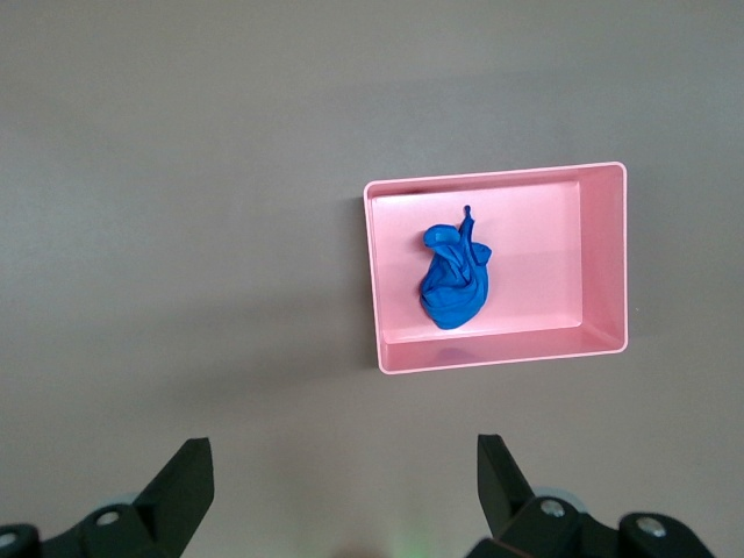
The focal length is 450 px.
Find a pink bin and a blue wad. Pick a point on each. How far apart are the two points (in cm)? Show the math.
Pink bin: at (551, 223), depth ~ 64.8 cm
Blue wad: at (456, 281), depth ~ 60.6 cm
Difference across the image ~ 16.8 cm
Depth difference = 64.8 - 60.6 = 4.2 cm
Distance = sqrt(difference across the image**2 + depth difference**2) = sqrt(16.8**2 + 4.2**2) = 17.3 cm
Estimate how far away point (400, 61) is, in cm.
61.1
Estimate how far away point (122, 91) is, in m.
0.607
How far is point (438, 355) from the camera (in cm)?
62.0
